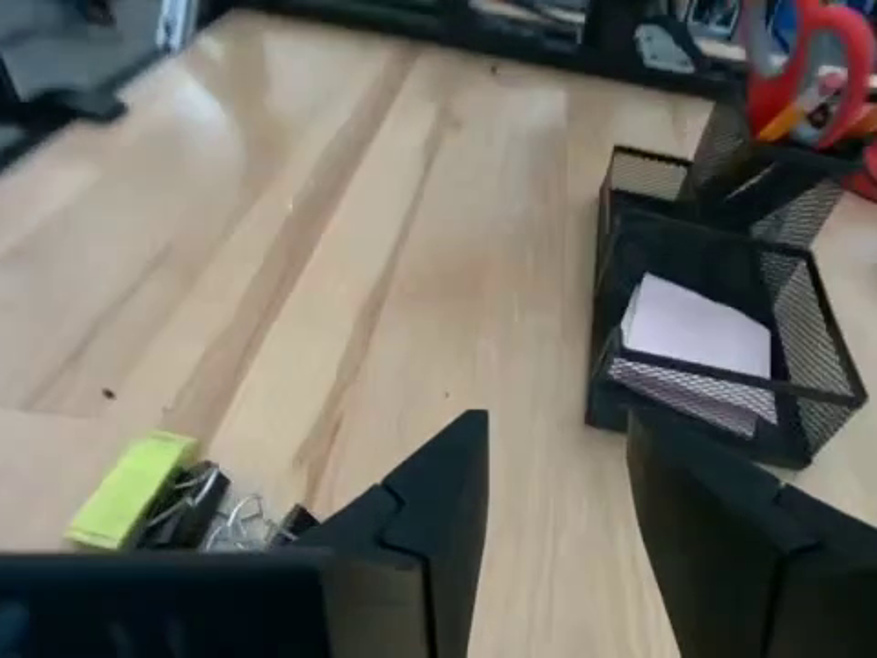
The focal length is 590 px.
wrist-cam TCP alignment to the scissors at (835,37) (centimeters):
right by 12.7, then up by 8.5
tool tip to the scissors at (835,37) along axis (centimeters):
17.2
